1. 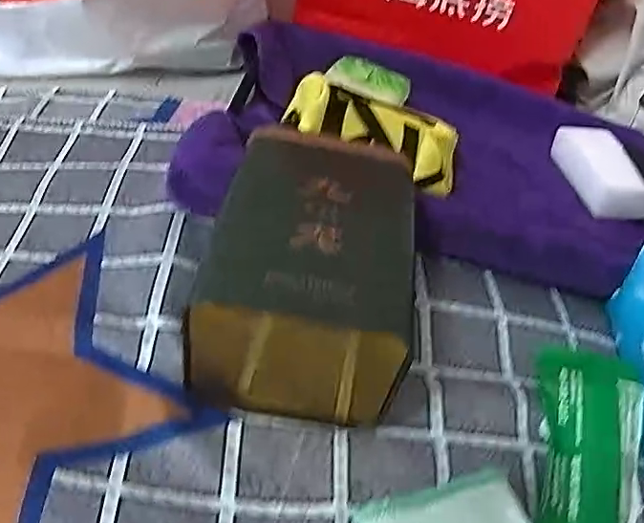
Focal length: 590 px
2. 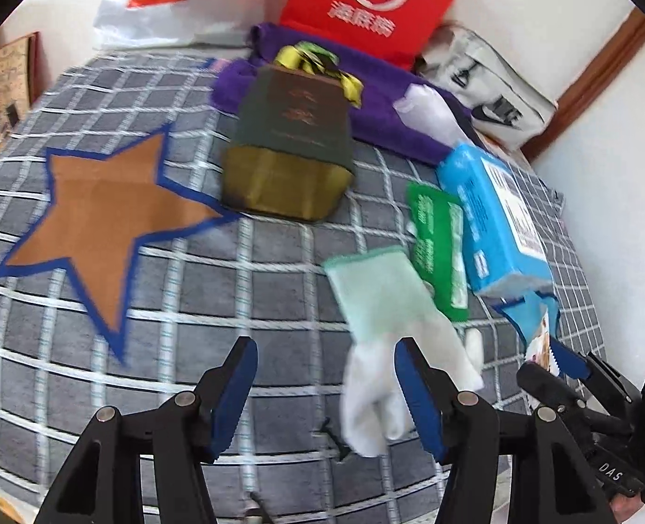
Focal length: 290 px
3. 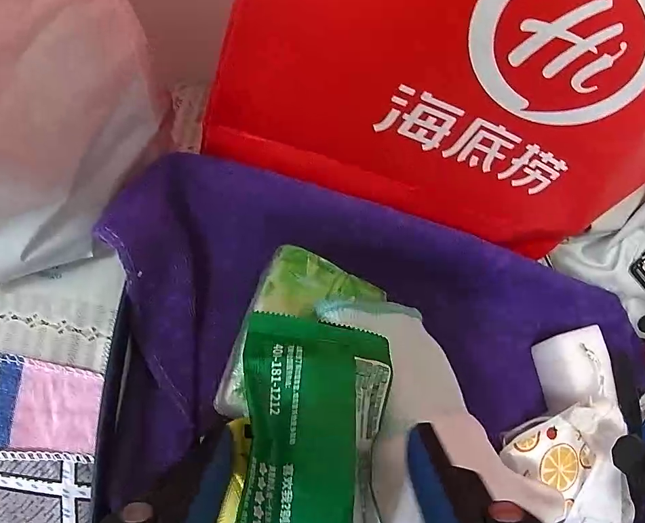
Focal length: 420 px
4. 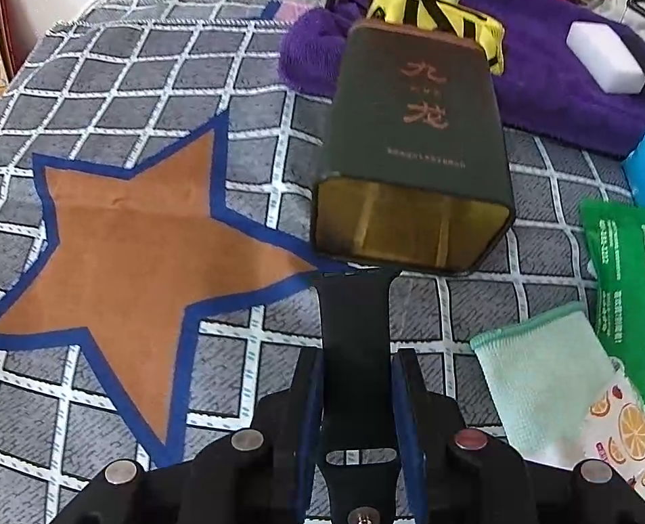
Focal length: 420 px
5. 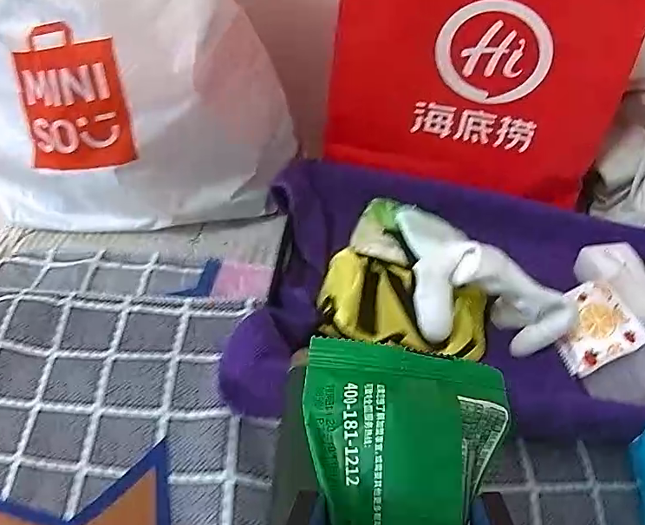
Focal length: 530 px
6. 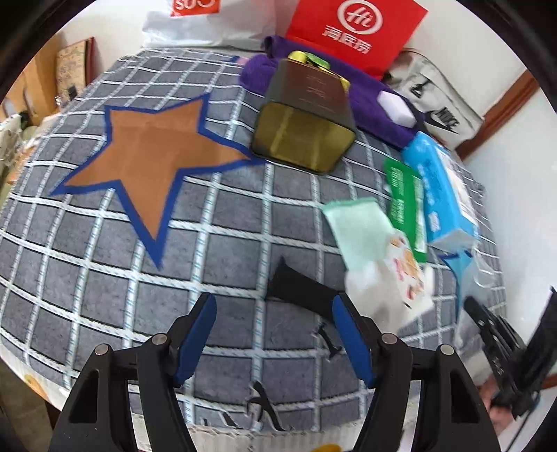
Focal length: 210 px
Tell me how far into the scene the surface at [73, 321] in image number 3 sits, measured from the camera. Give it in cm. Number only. 15.5
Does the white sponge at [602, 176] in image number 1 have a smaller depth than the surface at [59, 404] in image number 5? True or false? False
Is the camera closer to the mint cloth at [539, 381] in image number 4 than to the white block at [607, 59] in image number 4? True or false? True
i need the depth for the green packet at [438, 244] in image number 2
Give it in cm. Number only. 22.3
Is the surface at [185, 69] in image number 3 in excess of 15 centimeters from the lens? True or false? True
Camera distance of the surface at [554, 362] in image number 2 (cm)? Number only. 16.1
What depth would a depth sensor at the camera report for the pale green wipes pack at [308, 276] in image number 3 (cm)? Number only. 17.4
